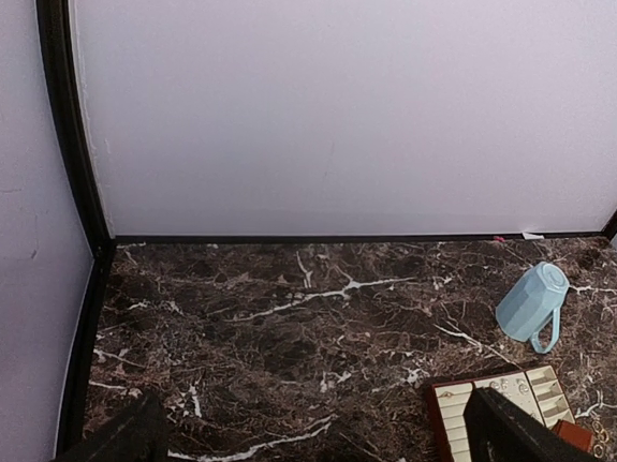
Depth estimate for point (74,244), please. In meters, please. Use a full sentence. Measured from the camera, point (74,244) is 0.462 m away.
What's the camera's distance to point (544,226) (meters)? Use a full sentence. Along the camera's viewing axis, point (544,226) is 0.718 m out.
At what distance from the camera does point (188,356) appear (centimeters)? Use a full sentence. From the viewpoint of this photo, point (188,356) is 40.7 cm away.
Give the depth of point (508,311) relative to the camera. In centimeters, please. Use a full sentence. The distance from the camera to point (508,311) is 49.1 cm.
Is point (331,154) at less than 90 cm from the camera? yes
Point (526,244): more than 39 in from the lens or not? no
